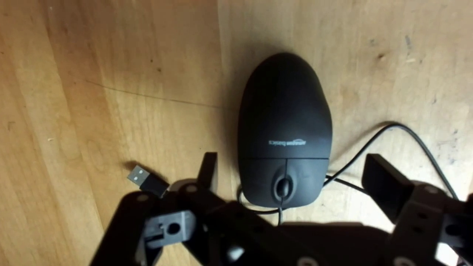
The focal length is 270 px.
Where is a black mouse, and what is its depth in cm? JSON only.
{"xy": [285, 119], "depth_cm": 16.0}
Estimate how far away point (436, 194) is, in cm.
11.1
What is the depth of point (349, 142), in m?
0.197
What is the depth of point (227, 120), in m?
0.194
